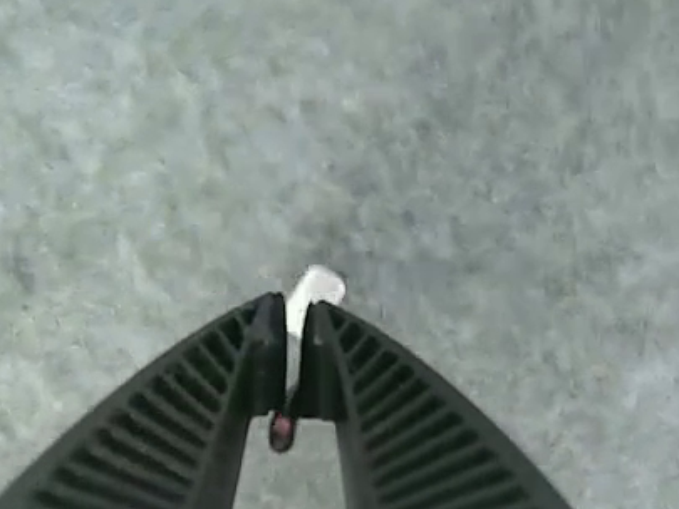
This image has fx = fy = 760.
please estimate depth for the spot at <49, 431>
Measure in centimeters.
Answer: 29.6 centimeters
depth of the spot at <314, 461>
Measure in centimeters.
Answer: 29.7 centimeters
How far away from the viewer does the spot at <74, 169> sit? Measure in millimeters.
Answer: 287 millimeters
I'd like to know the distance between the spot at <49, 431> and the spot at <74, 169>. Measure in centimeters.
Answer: 10.0 centimeters
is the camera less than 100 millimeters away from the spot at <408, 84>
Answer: No
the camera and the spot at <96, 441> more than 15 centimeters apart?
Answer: No
